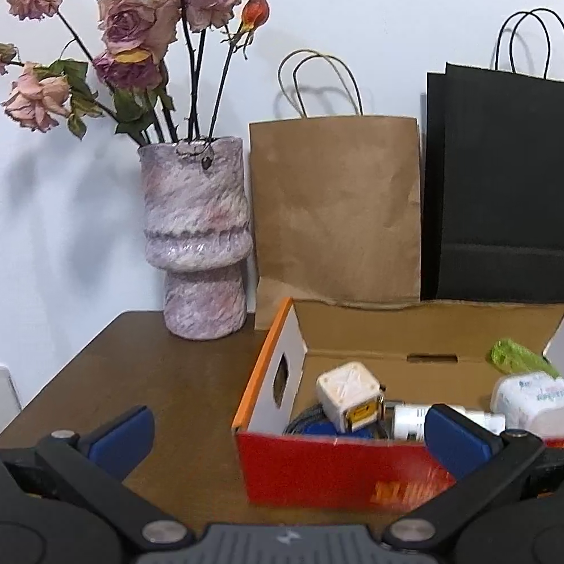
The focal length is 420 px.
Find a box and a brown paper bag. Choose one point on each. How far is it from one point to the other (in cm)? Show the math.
Box: pixel (426, 351), depth ≈ 46.3 cm
Brown paper bag: pixel (335, 184), depth ≈ 48.9 cm
Difference across the image ≈ 22.0 cm
Depth difference = 48.9 - 46.3 = 2.6 cm
Total distance = sqrt(difference across the image^2 + depth difference^2) = sqrt(22.0^2 + 2.6^2) = 22.2 cm
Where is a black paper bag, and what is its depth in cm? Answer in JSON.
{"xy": [527, 161], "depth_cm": 40.3}
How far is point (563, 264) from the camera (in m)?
0.434
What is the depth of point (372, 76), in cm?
48.8
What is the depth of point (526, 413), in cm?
29.7
